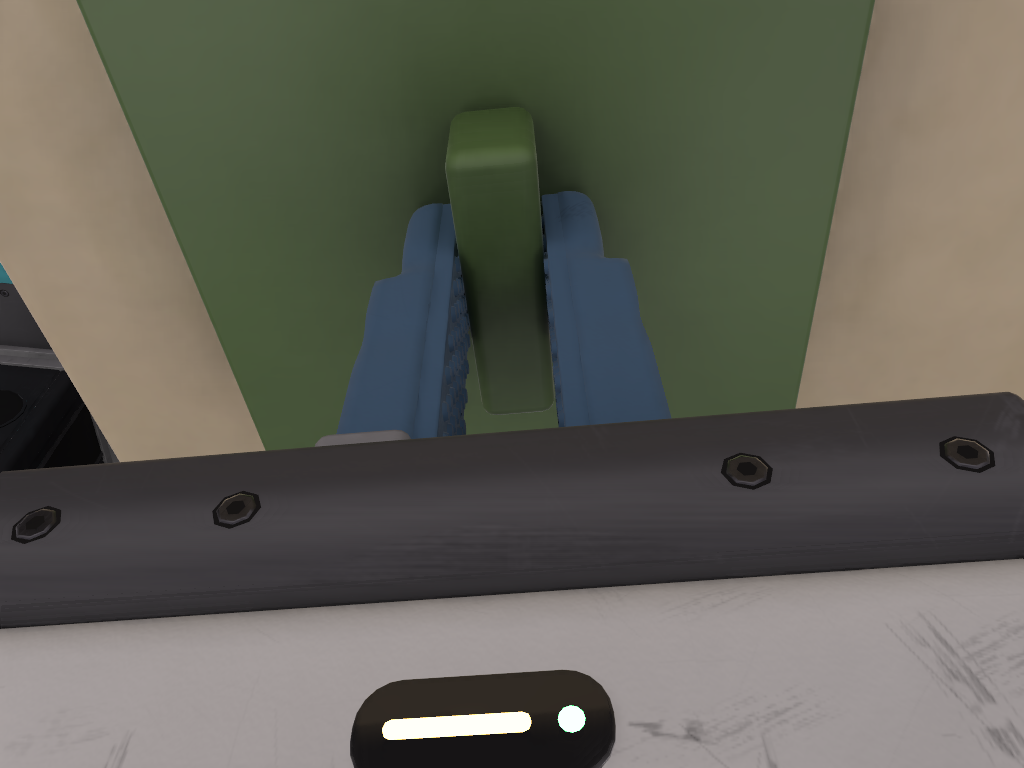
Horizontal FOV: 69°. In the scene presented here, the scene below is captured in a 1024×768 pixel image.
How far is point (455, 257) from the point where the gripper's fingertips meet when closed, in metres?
0.03

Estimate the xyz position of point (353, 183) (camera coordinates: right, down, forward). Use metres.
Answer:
(-0.033, -0.041, 0.153)

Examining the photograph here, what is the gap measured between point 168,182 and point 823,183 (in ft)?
0.44

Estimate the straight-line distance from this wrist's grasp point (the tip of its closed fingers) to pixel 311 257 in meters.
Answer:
0.04

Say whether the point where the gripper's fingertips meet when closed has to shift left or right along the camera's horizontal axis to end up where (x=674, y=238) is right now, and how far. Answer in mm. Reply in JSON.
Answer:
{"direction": "right", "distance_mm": 37}

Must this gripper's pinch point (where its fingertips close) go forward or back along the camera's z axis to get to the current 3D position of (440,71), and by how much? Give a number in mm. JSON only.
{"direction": "back", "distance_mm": 22}

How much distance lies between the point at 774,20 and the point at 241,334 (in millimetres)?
131

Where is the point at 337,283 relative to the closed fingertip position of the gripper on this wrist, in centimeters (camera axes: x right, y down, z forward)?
(-3.8, 0.9, 0.7)

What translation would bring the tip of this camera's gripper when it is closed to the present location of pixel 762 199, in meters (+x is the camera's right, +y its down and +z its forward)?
(0.054, -0.008, -0.005)

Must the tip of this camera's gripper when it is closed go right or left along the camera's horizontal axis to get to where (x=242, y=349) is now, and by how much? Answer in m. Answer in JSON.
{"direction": "left", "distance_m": 0.063}

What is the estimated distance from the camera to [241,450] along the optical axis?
9.85 inches

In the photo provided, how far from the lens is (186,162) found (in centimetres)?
14.9

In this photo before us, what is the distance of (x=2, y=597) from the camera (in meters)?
0.07

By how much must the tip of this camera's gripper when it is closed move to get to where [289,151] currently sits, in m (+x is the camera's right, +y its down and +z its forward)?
(-0.043, -0.015, -0.013)

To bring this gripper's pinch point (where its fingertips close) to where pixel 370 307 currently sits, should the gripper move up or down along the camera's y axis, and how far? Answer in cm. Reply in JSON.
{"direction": "down", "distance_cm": 1.8}

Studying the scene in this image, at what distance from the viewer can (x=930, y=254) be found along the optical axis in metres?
0.21

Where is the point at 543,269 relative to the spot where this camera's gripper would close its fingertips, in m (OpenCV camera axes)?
(0.008, 0.010, -0.020)

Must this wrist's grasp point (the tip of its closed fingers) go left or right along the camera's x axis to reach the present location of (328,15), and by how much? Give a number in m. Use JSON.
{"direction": "left", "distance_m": 0.031}

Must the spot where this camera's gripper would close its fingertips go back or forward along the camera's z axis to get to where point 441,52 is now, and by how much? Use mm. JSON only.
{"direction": "back", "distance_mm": 24}

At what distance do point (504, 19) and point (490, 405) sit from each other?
7.5cm
